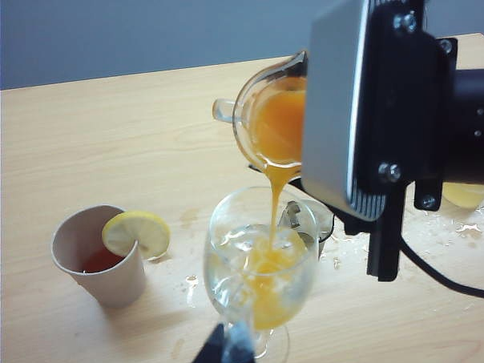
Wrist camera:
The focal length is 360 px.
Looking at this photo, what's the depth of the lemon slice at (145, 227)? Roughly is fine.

33 cm

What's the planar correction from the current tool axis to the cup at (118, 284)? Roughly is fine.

left: 13 cm and down: 16 cm

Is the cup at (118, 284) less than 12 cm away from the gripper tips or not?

no

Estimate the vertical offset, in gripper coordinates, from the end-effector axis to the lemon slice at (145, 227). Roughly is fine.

down: 11 cm

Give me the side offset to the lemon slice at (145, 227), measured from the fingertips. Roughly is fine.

left: 10 cm

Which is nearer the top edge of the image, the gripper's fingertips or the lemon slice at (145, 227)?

the lemon slice at (145, 227)

